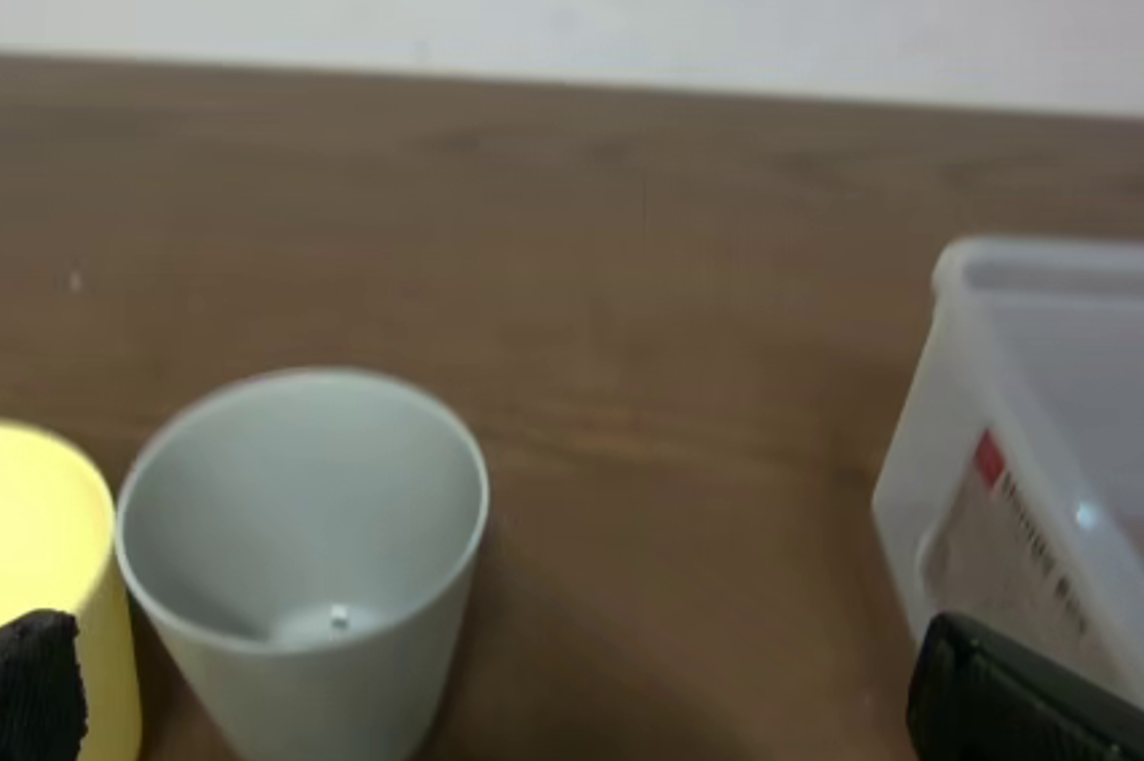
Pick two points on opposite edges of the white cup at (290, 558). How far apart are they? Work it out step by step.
True span ≈ 9.6 cm
Edge pixels: (243, 760), (335, 372)
Apparent span = √((335 - 243)² + (760 - 372)²) = 399 px
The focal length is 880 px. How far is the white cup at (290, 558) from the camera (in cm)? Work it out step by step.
Distance = focal length × true span / apparent span = 880 × 9.6 / 399 = 21.2 cm
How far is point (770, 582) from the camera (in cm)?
27.4
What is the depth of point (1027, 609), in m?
0.19
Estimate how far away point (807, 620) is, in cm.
26.4
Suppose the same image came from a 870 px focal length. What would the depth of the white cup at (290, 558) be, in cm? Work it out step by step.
Distance = focal length × true span / apparent span = 870 × 9.6 / 399 = 20.9 cm
